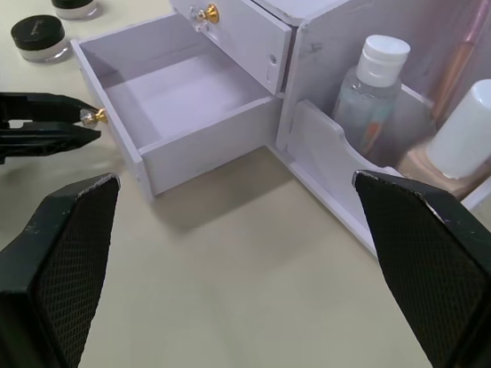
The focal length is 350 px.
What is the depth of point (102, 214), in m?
0.086
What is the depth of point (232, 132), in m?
0.240
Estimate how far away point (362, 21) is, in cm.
20.5
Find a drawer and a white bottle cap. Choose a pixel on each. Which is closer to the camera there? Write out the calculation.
Drawer: pixel (187, 112), depth: about 29.8 cm
White bottle cap: pixel (385, 52), depth: about 17.5 cm
Depths: 17.5 < 29.8
Closer: white bottle cap
